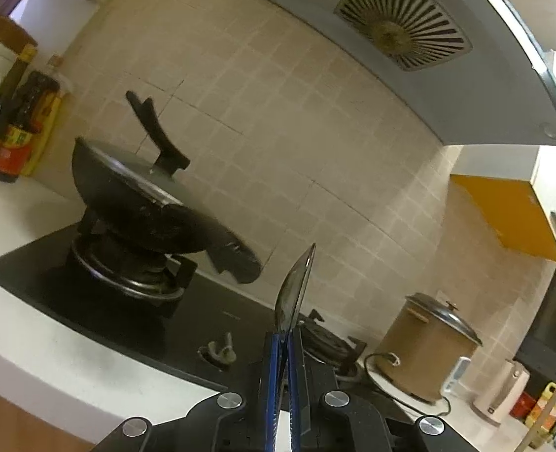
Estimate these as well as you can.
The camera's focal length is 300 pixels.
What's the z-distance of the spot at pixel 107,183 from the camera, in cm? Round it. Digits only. 34
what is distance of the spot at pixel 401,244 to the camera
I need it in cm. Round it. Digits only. 95
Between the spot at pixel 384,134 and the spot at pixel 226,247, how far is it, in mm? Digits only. 821
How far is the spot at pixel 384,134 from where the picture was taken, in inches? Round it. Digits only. 35
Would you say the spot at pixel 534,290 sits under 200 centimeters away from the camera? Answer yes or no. Yes.
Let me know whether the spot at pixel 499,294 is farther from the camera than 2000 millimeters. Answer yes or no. No.
